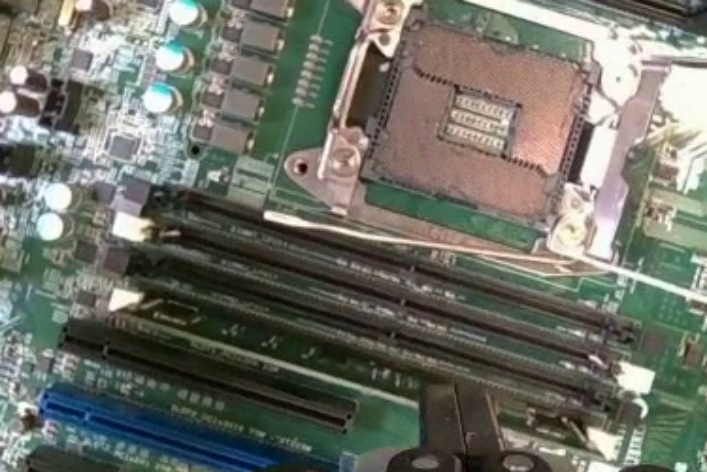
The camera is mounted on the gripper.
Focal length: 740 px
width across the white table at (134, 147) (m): no white table in this image
grip width for the bare processor socket at (466, 116) (m): 0.056
